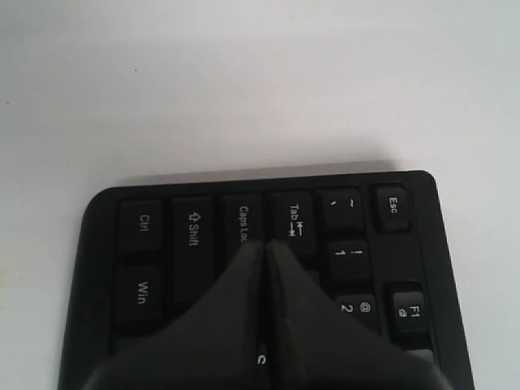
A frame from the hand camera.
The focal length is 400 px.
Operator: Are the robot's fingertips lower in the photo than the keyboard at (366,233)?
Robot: Yes.
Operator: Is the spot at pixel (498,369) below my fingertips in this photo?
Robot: Yes.
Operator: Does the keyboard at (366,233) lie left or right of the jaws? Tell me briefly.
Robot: It's right for the keyboard.
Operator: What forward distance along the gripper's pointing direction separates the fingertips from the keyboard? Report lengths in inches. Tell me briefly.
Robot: Something like 1.3 inches.
